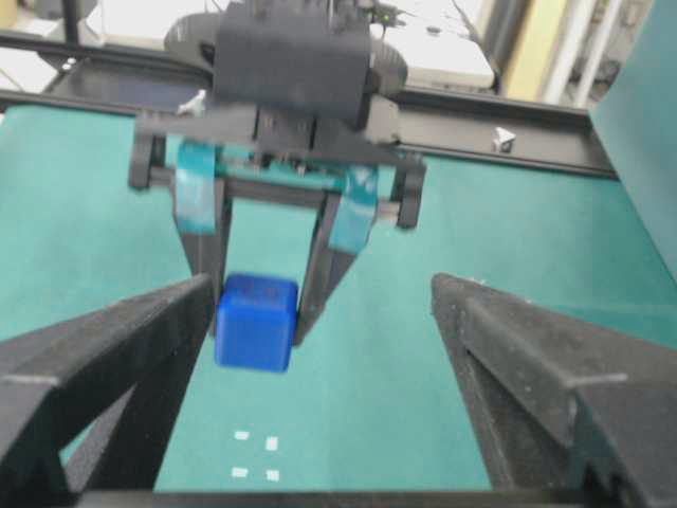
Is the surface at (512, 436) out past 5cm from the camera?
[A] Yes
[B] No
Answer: [A]
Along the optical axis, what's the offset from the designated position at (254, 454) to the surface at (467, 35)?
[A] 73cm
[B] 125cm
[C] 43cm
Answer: [A]
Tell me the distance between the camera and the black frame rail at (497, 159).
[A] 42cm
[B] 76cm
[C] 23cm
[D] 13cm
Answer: [B]
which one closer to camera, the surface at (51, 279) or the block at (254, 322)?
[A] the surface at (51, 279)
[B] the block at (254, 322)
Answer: [B]
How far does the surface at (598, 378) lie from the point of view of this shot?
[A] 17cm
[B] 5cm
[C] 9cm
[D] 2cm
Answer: [C]
